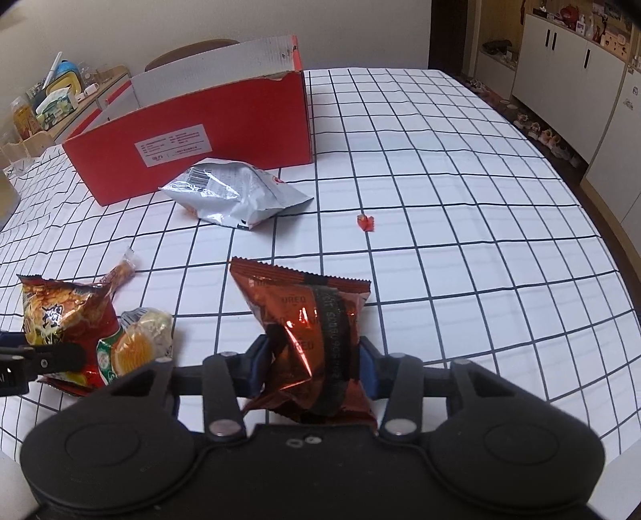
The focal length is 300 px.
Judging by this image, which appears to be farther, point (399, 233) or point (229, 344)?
point (399, 233)

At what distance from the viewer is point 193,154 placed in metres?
0.272

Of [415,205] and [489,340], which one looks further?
[415,205]

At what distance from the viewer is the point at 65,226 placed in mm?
300

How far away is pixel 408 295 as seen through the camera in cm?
20.5

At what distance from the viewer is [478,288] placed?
0.202 metres

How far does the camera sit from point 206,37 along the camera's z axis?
2.762ft

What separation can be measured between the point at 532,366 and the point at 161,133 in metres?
0.375

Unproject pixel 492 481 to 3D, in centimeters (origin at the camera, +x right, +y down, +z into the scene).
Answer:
(3.2, 3.7, 3.6)

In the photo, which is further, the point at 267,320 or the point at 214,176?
the point at 214,176

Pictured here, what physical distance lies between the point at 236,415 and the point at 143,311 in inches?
6.31

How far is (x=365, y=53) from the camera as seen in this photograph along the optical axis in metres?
0.974

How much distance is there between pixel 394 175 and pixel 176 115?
221 mm

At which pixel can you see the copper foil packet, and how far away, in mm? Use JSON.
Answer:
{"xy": [313, 340], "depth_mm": 120}

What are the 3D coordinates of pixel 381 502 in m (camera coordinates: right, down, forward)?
(0.011, 0.038, 0.038)

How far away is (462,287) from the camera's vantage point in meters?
0.204

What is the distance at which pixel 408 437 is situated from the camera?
2.12 inches

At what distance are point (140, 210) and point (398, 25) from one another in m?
1.217
